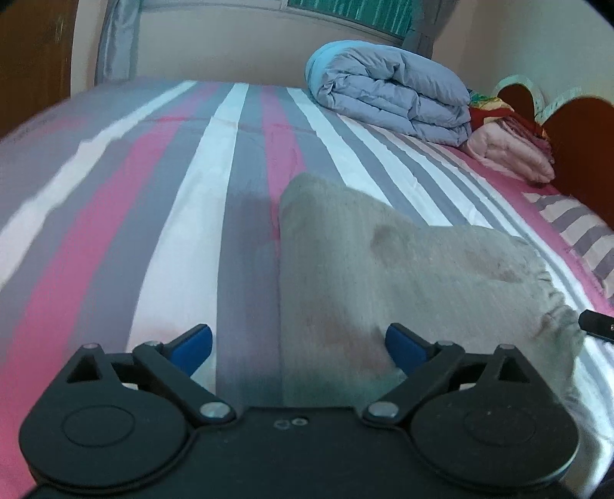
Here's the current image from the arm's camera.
Is the striped bed seen at <154, 215> or is the folded grey-blue duvet seen at <392, 92> the farther one from the camera? folded grey-blue duvet
For this image, determine the depth of point <195, 238>. Answer in cm. Number only. 23
Checking: how far is point <476, 473> from my camera right now? Answer in cm. Number only. 4
Which of point <497, 57> and point <464, 184> is at the front, depth-wise? point <464, 184>
What depth would a depth sensor at the camera report for point <65, 326>? Answer in cm. Number only. 14
In terms of distance to the camera, which is greater: point <445, 440> or point <544, 239>? point <544, 239>
Between the striped bed seen at <154, 215> and point <65, 326>, what's the distance? Answer in cm. Number only. 14
